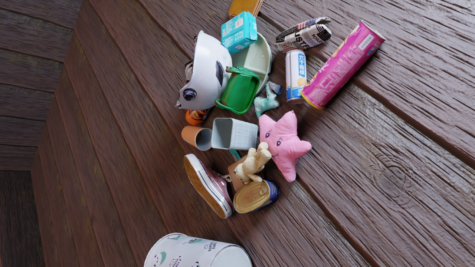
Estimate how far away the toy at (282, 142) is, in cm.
89.9
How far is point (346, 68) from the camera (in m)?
0.76
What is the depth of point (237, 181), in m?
0.99
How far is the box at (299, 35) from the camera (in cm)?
89.5
